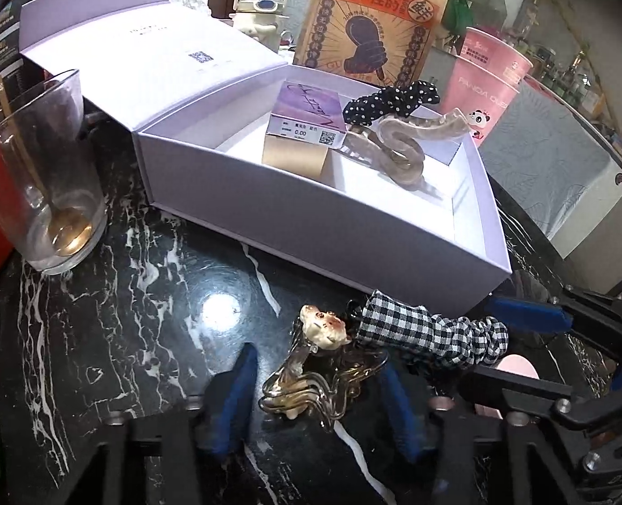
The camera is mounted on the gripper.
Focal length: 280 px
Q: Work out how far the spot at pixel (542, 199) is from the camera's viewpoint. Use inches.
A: About 23.1 in
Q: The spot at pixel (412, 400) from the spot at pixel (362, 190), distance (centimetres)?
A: About 17.1 cm
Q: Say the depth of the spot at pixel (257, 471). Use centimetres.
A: About 8.8 cm
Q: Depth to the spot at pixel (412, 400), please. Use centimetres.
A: About 7.5 cm
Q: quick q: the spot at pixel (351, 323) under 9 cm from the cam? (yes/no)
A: No
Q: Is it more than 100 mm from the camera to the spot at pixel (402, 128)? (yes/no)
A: Yes
